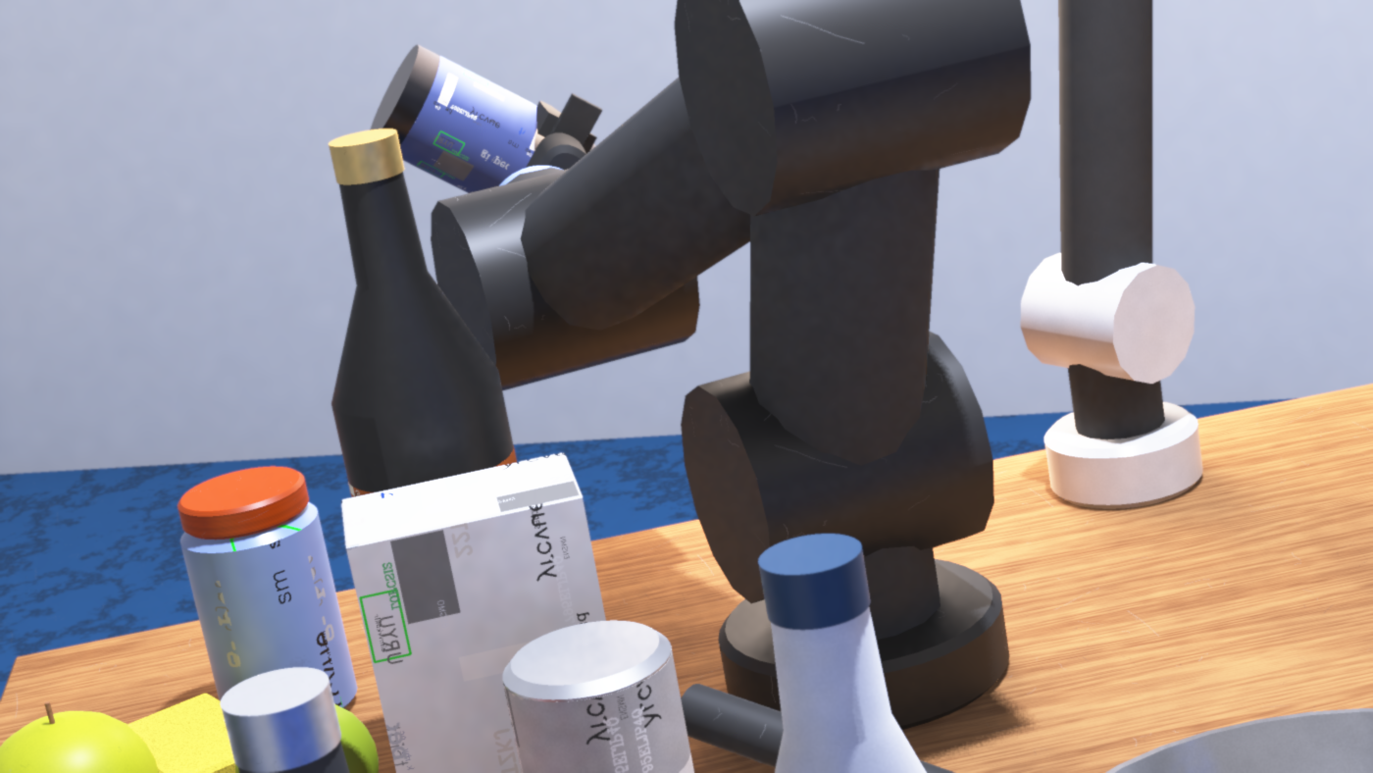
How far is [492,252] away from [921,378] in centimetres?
25.5

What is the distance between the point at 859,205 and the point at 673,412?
120.21 inches

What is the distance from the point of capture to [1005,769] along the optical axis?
1055mm

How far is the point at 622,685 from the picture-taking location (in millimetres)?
914

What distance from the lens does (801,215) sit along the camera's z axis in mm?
1008

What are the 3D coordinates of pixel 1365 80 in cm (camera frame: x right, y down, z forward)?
(98.2, -44.2, 353.8)

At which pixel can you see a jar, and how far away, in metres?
(263, 579), 1.187 metres

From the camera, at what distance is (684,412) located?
1146 mm

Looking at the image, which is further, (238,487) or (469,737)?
(238,487)

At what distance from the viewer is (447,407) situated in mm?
1064

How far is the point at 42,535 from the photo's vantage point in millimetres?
4116

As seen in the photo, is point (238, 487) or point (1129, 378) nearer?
point (238, 487)

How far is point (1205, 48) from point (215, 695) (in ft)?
8.538

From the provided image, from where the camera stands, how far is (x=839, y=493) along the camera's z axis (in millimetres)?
1084

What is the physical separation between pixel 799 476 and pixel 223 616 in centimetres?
30.9

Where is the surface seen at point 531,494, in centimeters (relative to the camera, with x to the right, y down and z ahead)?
(-6.4, 4.4, 100.2)

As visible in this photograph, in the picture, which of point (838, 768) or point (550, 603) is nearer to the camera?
point (838, 768)

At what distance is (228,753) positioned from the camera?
3.702 ft
